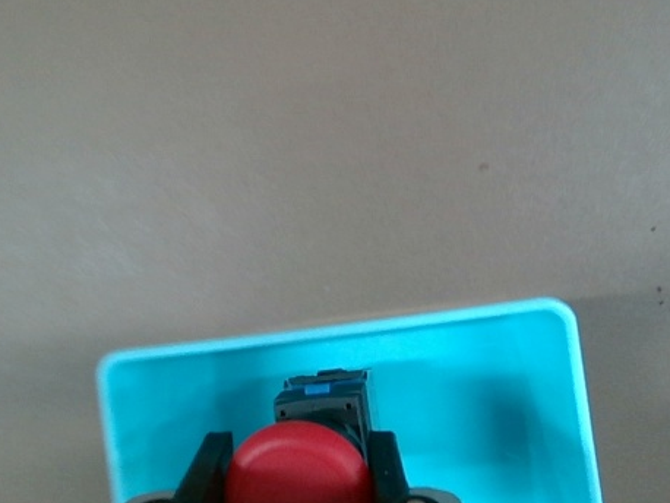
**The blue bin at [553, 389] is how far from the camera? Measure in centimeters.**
17.9 centimetres

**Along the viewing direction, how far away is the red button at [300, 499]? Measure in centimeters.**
13.6 centimetres

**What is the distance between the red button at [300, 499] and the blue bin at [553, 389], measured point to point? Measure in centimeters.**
9.0 centimetres

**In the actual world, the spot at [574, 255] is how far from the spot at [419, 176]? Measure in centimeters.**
6.8 centimetres

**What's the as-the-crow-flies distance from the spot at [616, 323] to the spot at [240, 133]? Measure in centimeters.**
17.0 centimetres

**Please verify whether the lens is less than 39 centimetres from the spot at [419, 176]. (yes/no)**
yes

